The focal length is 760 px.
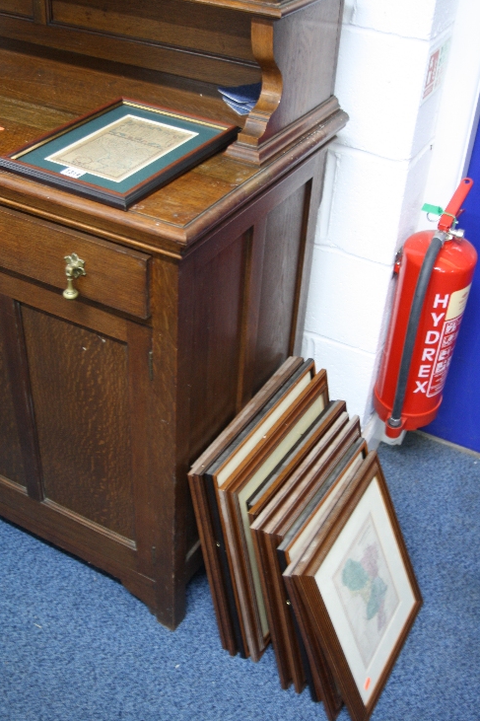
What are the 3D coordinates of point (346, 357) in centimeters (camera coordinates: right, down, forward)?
(27, -1, 192)

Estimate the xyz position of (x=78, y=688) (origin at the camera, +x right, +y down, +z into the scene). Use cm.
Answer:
(-33, 67, 154)

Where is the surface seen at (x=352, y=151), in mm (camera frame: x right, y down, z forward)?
(243, -451, 1632)

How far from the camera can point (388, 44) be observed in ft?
4.88

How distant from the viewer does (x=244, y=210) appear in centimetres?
128

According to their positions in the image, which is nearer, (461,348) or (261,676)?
(261,676)

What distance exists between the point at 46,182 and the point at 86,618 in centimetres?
97

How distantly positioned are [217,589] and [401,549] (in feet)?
1.44

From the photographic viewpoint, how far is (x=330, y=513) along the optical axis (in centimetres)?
147

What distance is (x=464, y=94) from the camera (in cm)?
166

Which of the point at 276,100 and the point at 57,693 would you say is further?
the point at 57,693

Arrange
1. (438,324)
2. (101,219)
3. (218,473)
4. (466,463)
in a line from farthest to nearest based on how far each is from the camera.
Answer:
(466,463) > (438,324) > (218,473) > (101,219)

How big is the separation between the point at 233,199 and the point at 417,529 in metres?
1.10

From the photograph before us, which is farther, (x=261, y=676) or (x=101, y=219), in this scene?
(x=261, y=676)

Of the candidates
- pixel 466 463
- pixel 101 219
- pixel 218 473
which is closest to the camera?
pixel 101 219

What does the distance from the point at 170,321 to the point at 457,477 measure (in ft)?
3.91

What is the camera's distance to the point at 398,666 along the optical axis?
163 cm

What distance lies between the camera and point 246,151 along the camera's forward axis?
1.31m

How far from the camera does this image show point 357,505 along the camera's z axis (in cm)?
154

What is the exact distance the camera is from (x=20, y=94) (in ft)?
5.04

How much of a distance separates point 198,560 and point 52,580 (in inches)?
14.0

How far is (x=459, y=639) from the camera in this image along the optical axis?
168 centimetres

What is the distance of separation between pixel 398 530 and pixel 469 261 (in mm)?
619
